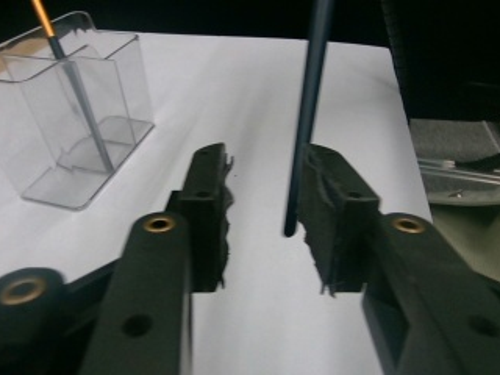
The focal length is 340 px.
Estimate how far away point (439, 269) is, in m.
0.062
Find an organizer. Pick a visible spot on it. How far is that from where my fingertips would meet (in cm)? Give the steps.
Where the fingertips would meet: at (271, 206), depth: about 11.2 cm
Organizer: at (60, 111), depth: about 21.1 cm
Ahead = object depth - fingertip depth = 21.1 - 11.2 = 9.9 cm
Right of the fingertips: about -12.3 cm
Down from the fingertips: about -5.4 cm
Total distance = sqrt(ahead^2 + right^2 + down^2) = sqrt(9.9^2 + (-12.3)^2 + (-5.4)^2) = 16.7 cm
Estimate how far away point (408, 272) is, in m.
0.062
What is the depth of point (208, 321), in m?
0.187
